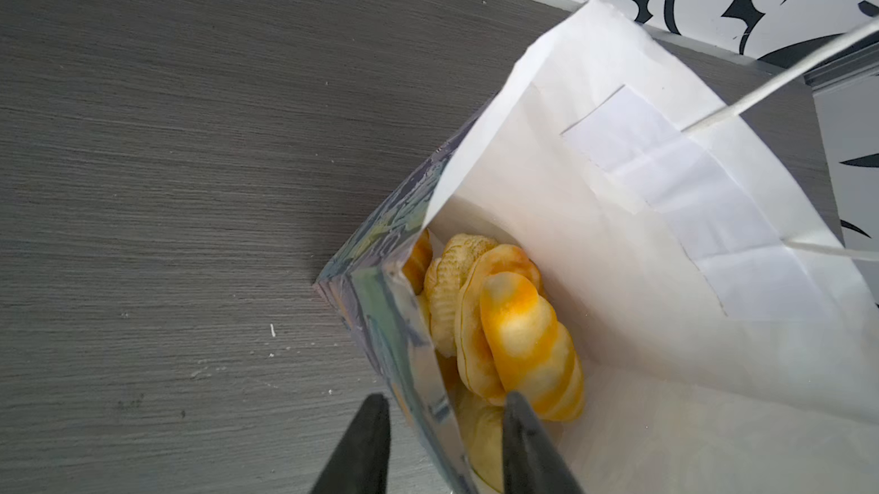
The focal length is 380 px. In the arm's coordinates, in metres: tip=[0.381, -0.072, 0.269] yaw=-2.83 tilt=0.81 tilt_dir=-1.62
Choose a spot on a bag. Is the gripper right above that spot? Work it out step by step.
Bag: at (580, 179)
Spot straight below the gripper: (432, 419)
Gap right in the picture ≈ 0.087 m
Gap up in the picture ≈ 0.082 m
Picture right, in the arm's axes = (cos(yaw), sin(yaw)) = (cos(-2.83), sin(-2.83)) = (-0.952, -0.307)
Picture up, in the arm's axes = (-sin(yaw), cos(yaw)) = (0.307, -0.952)
Move = gap right × picture right + gap up × picture up = 0.087 × (-0.952, -0.307) + 0.082 × (0.307, -0.952) = (-0.058, -0.105) m
Goal = tip + move = (0.381, -0.072) + (-0.058, -0.105) = (0.323, -0.177) m
Length of the move = √((-0.058)² + (-0.105)²) = 0.120 m
Lined up (within 0.02 m)? 0.120 ≥ 0.02, so no
